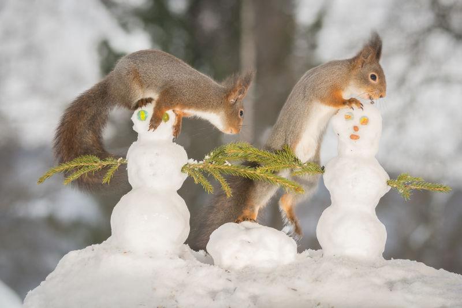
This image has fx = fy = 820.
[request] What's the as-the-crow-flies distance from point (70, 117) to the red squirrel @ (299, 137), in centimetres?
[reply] Best guess: 31 centimetres.
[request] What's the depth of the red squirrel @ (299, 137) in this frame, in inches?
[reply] Roughly 43 inches from the viewpoint.
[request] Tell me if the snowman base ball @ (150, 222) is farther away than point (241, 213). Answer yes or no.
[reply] no
